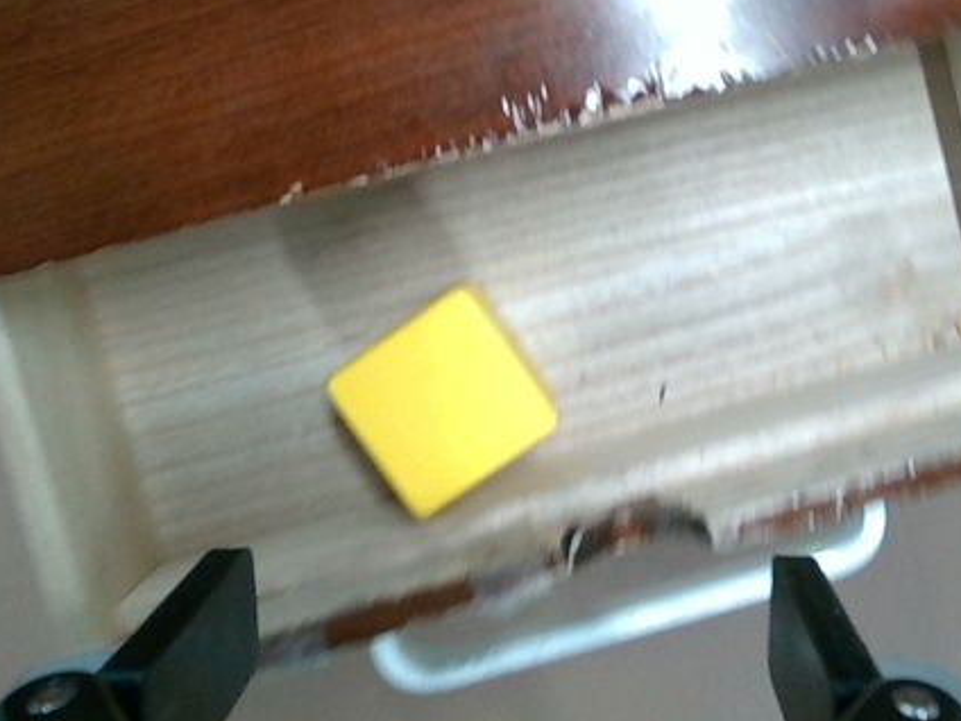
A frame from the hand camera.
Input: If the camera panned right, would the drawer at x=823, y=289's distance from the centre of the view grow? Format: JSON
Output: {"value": "no"}
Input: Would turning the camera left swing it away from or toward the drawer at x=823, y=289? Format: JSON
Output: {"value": "away from"}
